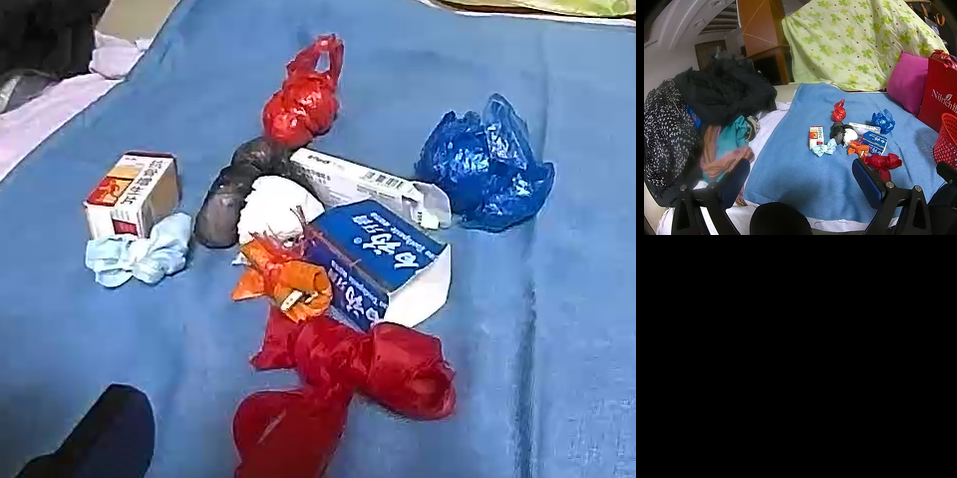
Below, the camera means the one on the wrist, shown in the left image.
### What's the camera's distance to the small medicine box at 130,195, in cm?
42.4 centimeters.

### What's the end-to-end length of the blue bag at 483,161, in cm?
9.9 centimeters.

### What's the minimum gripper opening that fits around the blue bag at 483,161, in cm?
7.1 centimeters.

